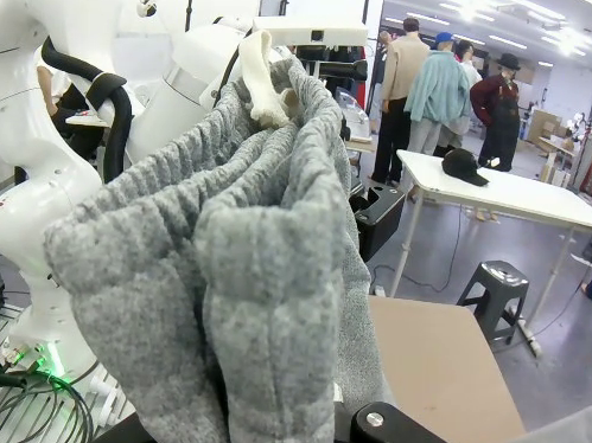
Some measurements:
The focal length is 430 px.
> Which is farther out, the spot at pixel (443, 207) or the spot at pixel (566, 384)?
the spot at pixel (443, 207)
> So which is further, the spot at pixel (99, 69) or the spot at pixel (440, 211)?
the spot at pixel (440, 211)
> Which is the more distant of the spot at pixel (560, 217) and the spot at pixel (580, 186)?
the spot at pixel (580, 186)
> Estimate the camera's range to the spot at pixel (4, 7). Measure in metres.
approx. 0.49m
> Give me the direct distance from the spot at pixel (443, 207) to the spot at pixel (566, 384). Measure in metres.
approx. 2.48m
